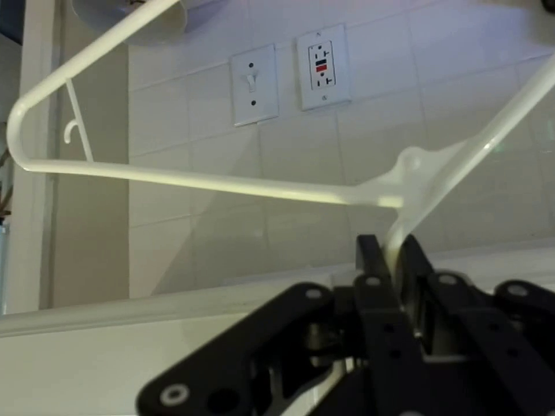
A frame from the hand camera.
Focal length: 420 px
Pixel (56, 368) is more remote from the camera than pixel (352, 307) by thirteen centimetres.
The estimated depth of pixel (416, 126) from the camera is fifty-one centimetres.
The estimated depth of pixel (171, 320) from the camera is twenty-three centimetres.
